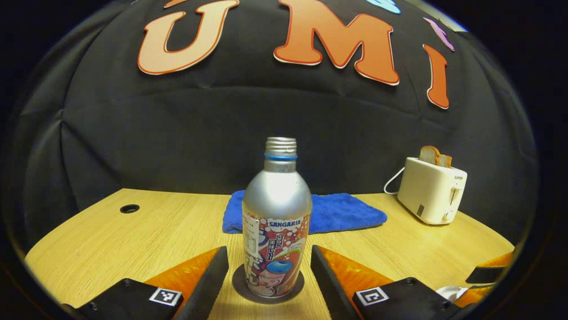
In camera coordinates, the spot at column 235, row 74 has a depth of 38cm.
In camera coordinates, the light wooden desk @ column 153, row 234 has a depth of 24cm.
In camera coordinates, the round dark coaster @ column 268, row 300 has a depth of 15cm.
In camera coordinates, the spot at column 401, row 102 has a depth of 45cm.
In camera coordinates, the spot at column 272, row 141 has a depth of 15cm.
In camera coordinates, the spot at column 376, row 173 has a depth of 52cm.
